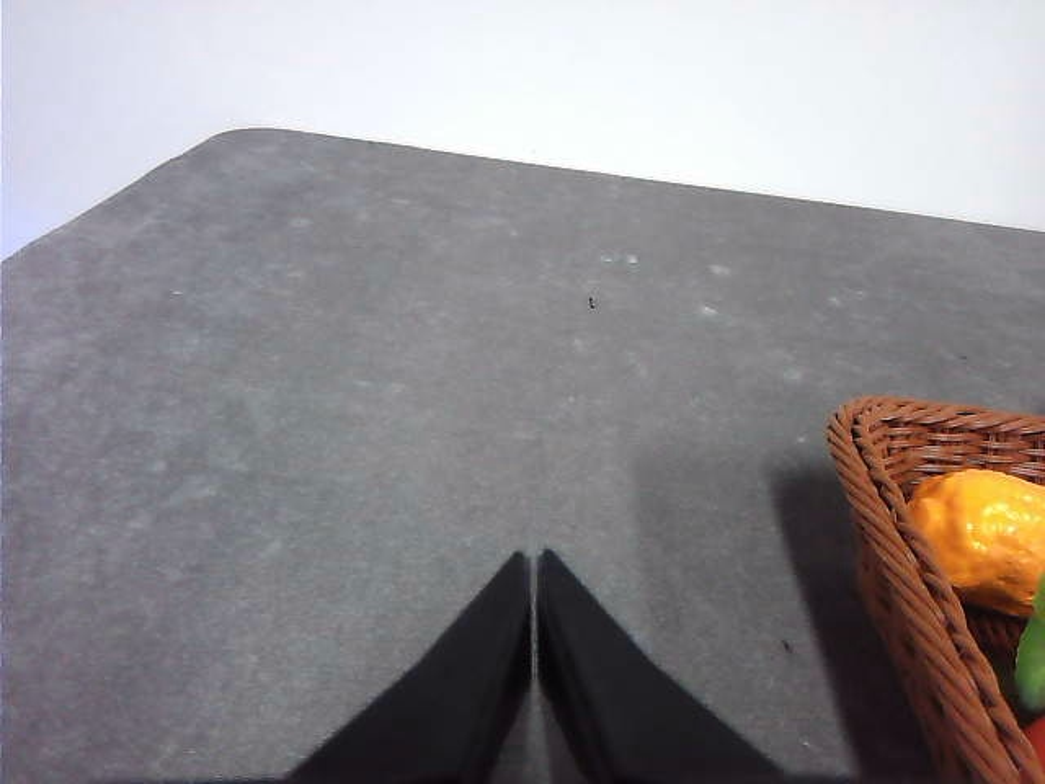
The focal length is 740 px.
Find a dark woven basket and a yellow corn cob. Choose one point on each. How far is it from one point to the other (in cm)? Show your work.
Dark woven basket: at (916, 570), depth ~ 21.3 cm
Yellow corn cob: at (978, 531), depth ~ 25.0 cm
Difference across the image ~ 3.9 cm
Depth difference = 25.0 - 21.3 = 3.7 cm
Straight-line distance = sqrt(difference across the image**2 + depth difference**2) = sqrt(3.9**2 + 3.7**2) = 5.4 cm
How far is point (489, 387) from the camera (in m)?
0.387
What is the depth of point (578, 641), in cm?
9.4
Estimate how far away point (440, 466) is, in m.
0.329
